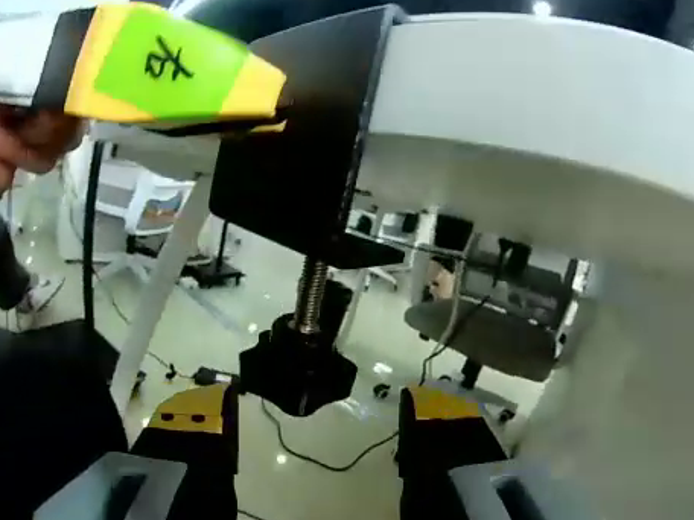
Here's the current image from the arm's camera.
> How far into the scene is the black clamp fixture at pixel x=315, y=148, counting from the camera? Answer in a sentence.
The estimated depth of the black clamp fixture at pixel x=315, y=148 from the camera is 5.9 cm.
> distance from camera to the white desk at pixel x=582, y=125? Answer in a sentence.
The white desk at pixel x=582, y=125 has a depth from the camera of 3.6 cm.
> camera to pixel x=378, y=379 longer than camera to the black knob at pixel x=297, y=373? True or false?
True
> Find the real distance, not the image one, between the black knob at pixel x=297, y=373 and the white desk at pixel x=582, y=125. Answer in a sentence.
The 3D distance between the black knob at pixel x=297, y=373 and the white desk at pixel x=582, y=125 comes to 9.3 cm.
> Which of pixel x=189, y=224 and pixel x=89, y=280 is at the front, depth-wise? Answer in a sentence.
Of pixel x=189, y=224 and pixel x=89, y=280, the one in front from the camera's view is pixel x=189, y=224.
> Calculate the distance from the black clamp fixture at pixel x=315, y=148 to pixel x=378, y=379. Answer in a sentence.
Between the black clamp fixture at pixel x=315, y=148 and pixel x=378, y=379, the distance is 135.3 cm.
> Between pixel x=203, y=380 and pixel x=273, y=487, which is nearer the lens? Answer in a sentence.
Checking pixel x=273, y=487 against pixel x=203, y=380, the one with less depth is pixel x=273, y=487.
